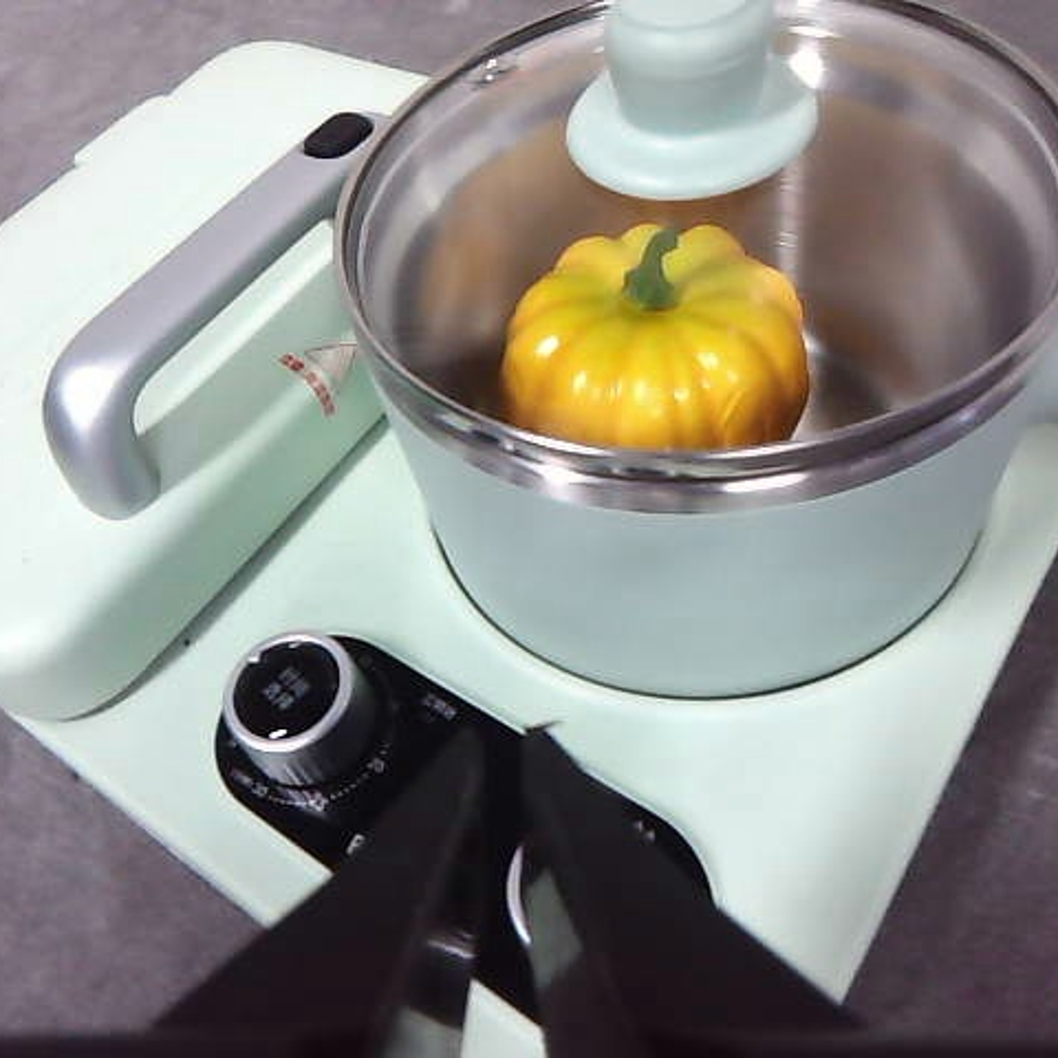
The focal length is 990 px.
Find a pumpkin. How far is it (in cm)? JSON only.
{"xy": [657, 340], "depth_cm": 23.9}
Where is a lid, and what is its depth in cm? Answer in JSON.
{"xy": [724, 133], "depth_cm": 19.1}
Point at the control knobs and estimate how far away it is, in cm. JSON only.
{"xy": [300, 706], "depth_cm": 23.5}
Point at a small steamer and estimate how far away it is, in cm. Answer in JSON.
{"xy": [702, 574], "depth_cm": 19.7}
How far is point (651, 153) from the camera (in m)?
0.194
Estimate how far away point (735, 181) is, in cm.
19.1
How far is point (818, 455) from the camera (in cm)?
17.0
